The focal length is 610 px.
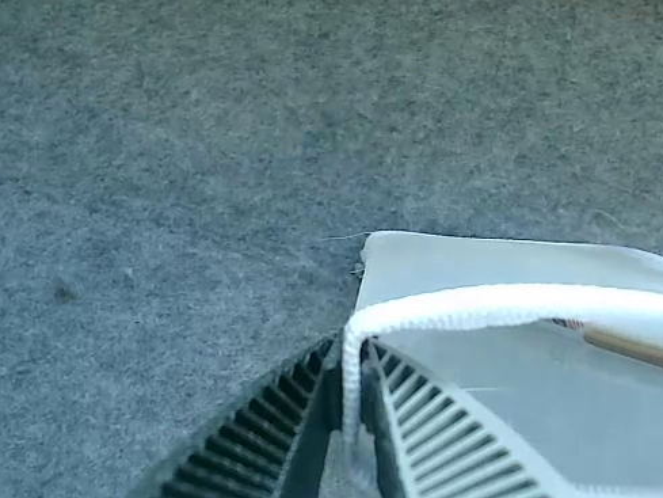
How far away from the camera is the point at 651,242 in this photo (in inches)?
11.12

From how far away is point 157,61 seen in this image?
322mm

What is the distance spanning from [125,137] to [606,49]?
0.25m

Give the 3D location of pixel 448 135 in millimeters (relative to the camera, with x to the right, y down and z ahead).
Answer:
(58, -57, 303)

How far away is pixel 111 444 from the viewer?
10.61 inches

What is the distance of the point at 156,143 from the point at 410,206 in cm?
12.9

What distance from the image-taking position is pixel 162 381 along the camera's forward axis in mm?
276

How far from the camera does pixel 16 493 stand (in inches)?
10.49

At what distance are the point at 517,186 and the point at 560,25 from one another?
0.317 ft

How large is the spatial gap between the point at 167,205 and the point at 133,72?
0.08 m

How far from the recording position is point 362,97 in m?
0.31

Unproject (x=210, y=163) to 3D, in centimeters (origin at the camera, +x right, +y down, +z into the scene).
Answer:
(-5.9, -4.2, 30.5)

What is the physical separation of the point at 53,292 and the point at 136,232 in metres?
0.04

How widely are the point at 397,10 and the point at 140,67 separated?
13.7cm

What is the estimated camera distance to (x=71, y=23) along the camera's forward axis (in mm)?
332

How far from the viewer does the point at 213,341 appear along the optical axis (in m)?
0.28

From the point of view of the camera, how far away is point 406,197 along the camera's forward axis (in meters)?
0.29

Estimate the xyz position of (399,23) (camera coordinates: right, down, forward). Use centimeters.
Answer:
(3.6, -11.9, 32.3)
